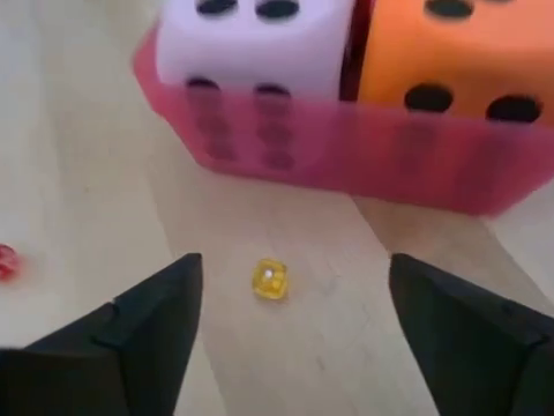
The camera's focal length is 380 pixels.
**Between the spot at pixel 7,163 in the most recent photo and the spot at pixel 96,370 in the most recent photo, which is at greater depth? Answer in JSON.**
{"estimate": "spot at pixel 7,163 in the most recent photo"}

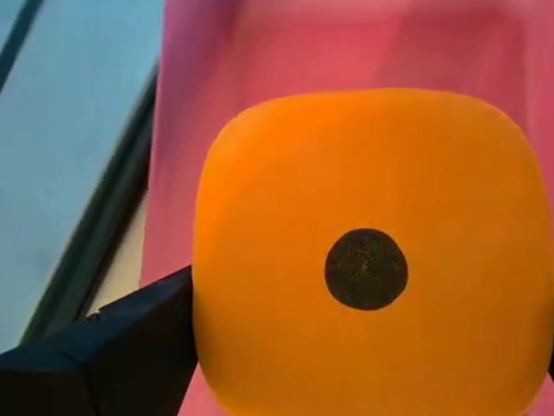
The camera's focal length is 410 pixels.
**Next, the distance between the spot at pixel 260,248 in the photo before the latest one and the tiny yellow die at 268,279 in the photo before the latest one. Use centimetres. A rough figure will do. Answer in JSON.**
{"estimate_cm": 2}

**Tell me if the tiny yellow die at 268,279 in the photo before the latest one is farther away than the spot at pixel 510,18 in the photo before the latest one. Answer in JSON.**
{"estimate": true}

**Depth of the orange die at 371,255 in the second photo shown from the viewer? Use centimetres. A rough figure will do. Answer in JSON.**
{"estimate_cm": 8}

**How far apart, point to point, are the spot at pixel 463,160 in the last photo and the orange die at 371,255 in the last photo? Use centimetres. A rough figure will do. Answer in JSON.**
{"estimate_cm": 3}

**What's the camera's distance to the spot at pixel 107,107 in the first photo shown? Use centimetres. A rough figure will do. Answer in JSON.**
{"estimate_cm": 24}

